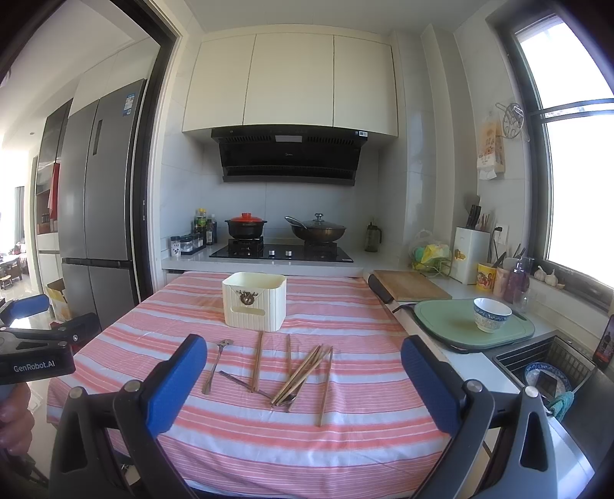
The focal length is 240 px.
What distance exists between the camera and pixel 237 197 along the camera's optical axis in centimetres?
155.7

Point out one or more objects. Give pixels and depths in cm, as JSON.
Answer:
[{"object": "cream utensil holder", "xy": [254, 303], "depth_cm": 58.8}, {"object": "slotted metal spoon", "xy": [215, 365], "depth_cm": 44.7}]

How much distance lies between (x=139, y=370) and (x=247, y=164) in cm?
131.7

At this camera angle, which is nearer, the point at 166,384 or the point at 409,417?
the point at 166,384

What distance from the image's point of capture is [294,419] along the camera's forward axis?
0.324 meters

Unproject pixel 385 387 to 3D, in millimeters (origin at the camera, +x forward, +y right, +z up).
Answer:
(401, 163, -239)

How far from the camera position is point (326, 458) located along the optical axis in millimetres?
251

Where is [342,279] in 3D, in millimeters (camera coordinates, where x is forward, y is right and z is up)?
(1063, 179, -64)

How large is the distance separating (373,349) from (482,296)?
575 mm

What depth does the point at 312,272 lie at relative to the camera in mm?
1091

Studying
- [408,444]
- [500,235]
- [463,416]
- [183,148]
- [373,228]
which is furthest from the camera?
[373,228]

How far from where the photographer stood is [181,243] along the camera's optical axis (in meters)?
1.160

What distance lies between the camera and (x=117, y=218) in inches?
37.27

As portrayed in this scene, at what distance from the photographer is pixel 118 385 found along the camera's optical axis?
310mm

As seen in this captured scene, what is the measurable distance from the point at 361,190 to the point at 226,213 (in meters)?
0.957

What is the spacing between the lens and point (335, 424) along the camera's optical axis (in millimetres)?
313

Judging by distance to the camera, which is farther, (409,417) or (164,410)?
(409,417)

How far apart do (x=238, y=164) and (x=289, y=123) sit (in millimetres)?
449
